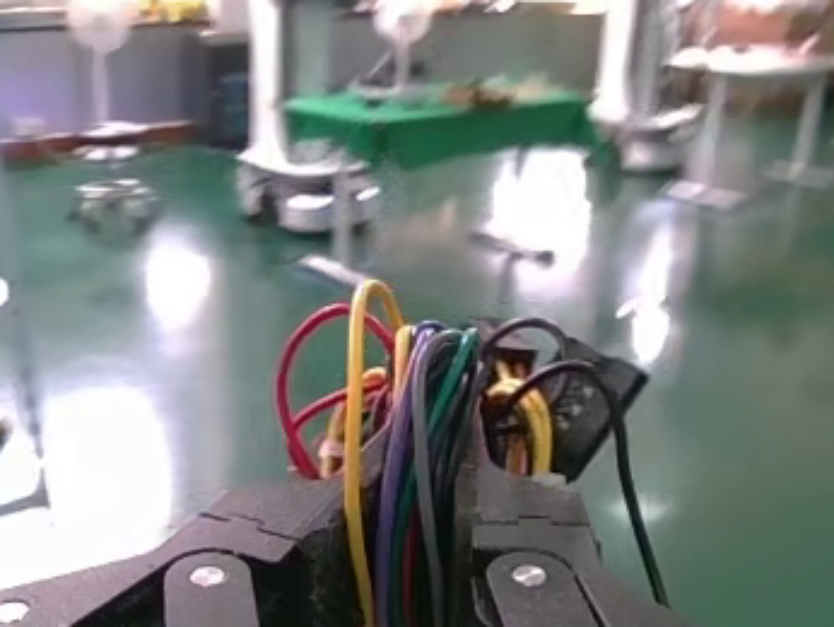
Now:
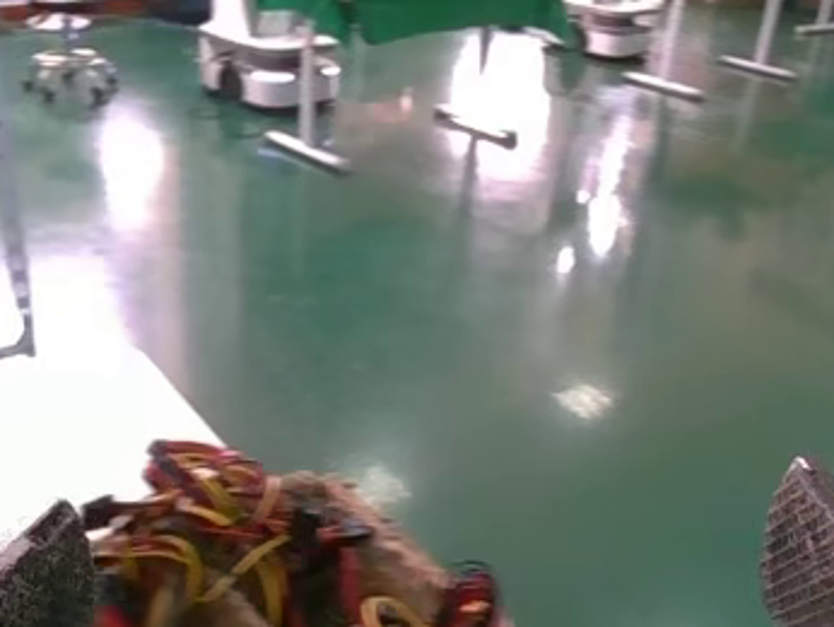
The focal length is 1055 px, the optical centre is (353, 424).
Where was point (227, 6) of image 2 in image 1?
[265, 135]
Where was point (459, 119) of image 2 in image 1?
[494, 240]
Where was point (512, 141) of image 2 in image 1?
[549, 259]
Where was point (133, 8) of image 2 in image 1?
[178, 136]
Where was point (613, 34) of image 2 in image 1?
[649, 149]
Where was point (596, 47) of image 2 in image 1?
[632, 162]
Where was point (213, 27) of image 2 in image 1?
[251, 156]
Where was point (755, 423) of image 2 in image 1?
[805, 554]
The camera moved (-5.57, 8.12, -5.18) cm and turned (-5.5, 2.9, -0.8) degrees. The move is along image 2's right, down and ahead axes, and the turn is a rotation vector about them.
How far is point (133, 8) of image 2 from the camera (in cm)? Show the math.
Same point in image 1: (178, 136)
Lens distortion: small
Corrected for the turn = (178, 136) rotated by (5.5, -2.9, 0.8) degrees = (121, 17)
Parallax in x = 121 - 133 = -12 px
Pixels from centre = 121 - 353 = -232 px
Depth = (focal length × move right - pixels from centre × move ahead) / parallax = (1055 × (-5.57) - (-232) × (-5.18)) / (-12) = (-5876.35 - 1201.76) / (-12) = -7078.11 / (-12) = 589.8 cm
